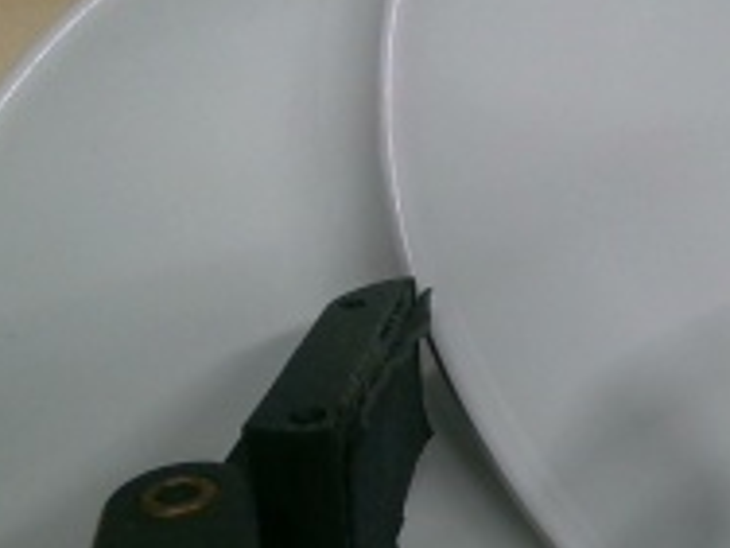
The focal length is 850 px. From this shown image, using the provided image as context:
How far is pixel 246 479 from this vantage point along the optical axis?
0.070 metres

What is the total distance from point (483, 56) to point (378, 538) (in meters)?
0.072

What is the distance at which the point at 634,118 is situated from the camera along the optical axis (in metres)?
0.126

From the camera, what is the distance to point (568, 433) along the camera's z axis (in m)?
0.096

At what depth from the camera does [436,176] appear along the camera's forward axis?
109mm

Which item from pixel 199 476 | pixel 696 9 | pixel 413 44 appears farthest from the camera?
pixel 696 9

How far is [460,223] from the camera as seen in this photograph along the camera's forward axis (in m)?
0.107

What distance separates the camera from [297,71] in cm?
12.0

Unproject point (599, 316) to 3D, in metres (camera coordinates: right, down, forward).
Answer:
(0.030, 0.005, 0.106)

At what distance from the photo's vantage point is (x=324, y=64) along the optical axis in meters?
0.121

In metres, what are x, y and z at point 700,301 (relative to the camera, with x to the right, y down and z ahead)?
(0.046, 0.004, 0.111)

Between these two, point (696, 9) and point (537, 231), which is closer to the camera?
point (537, 231)

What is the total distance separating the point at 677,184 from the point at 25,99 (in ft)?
0.288

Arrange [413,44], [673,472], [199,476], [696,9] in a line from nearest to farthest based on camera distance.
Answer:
1. [199,476]
2. [673,472]
3. [413,44]
4. [696,9]

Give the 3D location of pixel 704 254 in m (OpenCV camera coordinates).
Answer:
(0.049, -0.003, 0.116)

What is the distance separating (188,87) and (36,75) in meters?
0.018

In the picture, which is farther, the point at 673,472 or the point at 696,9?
the point at 696,9

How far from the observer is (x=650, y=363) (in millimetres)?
103

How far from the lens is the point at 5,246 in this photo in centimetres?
10.5

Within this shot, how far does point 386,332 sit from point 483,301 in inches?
0.78

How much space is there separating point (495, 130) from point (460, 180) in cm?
1.2

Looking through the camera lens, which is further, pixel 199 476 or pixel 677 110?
pixel 677 110

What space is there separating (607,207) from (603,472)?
0.130 feet
